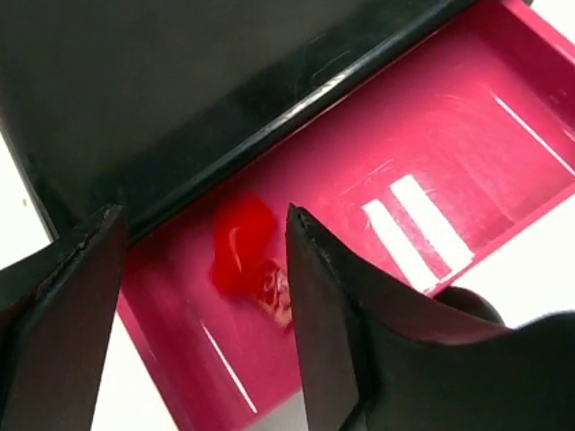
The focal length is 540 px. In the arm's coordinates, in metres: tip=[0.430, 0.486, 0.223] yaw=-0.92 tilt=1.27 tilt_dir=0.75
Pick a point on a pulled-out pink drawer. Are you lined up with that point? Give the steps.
Pulled-out pink drawer: at (493, 121)
Where the gripper would land if lowered straight down: (245, 251)
Error right in the picture ≈ 0.090 m
Error up in the picture ≈ 0.046 m
Picture right, in the arm's axes = (cos(yaw), sin(yaw)) = (cos(-0.92), sin(-0.92)) = (0.606, -0.796)
Picture up, in the arm's axes = (-sin(yaw), cos(yaw)) = (0.796, 0.606)
Move = error right × picture right + error up × picture up = 0.090 × (0.606, -0.796) + 0.046 × (0.796, 0.606) = (0.091, -0.044) m
New position = tip + move = (0.430, 0.486) + (0.091, -0.044) = (0.521, 0.442) m
Distance to move = √(0.091² + (-0.044)²) = 0.101 m
Lined up (within 0.02 m)? 0.101 ≥ 0.02, so no
